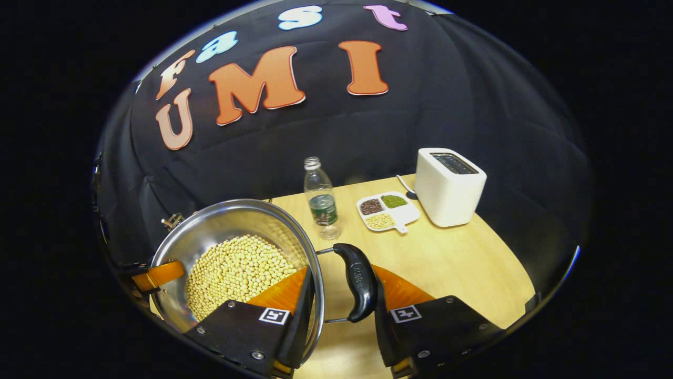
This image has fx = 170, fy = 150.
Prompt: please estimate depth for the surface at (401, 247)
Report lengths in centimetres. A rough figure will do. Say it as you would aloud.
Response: thirty-four centimetres

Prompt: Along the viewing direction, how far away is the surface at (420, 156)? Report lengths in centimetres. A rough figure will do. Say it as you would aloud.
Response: forty-two centimetres

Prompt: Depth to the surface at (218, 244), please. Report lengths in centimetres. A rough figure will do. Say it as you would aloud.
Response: twenty centimetres

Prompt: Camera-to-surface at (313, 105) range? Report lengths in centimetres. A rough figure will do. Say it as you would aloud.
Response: forty-nine centimetres

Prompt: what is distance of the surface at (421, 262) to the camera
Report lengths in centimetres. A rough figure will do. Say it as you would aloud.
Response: twenty-nine centimetres

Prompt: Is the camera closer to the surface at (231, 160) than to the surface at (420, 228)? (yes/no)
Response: no

